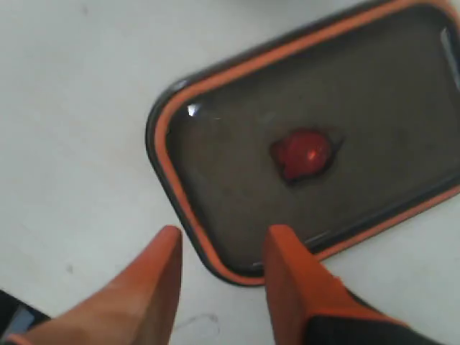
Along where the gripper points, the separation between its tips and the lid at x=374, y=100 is 13 cm.
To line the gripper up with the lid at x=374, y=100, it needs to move 10 cm right.
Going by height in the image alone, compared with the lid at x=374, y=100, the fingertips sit lower.
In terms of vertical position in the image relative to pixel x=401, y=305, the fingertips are further up.
